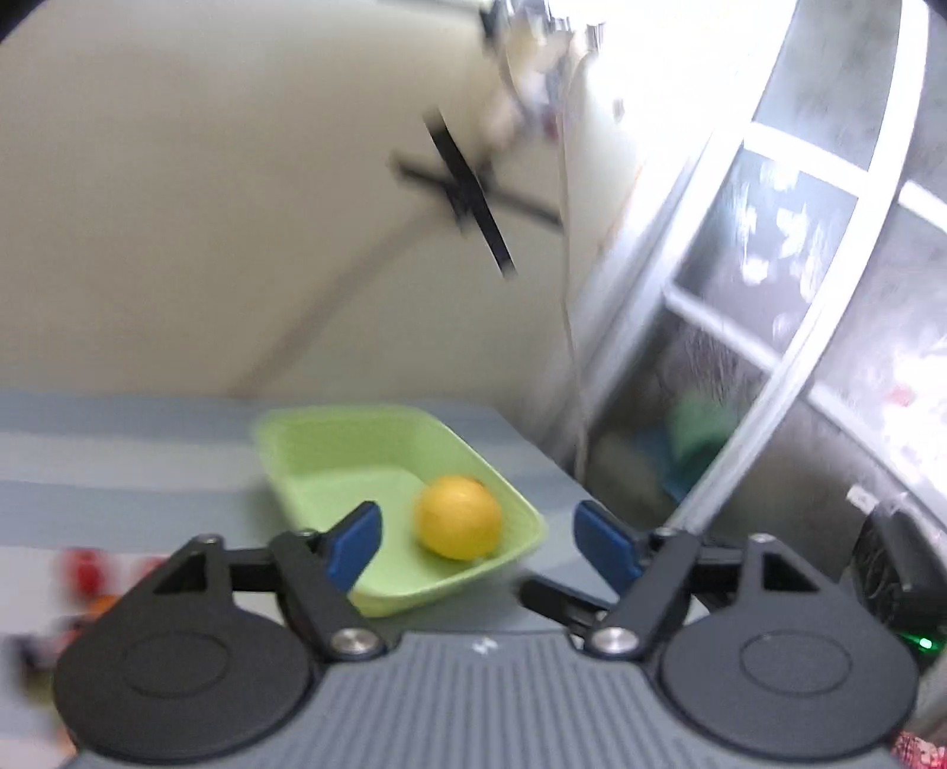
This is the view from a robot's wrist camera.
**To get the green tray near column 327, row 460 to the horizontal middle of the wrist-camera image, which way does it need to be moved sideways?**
right

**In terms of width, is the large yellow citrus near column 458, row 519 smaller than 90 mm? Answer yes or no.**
yes

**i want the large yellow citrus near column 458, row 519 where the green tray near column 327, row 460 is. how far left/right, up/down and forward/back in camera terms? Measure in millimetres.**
left: 111 mm, up: 32 mm and forward: 50 mm

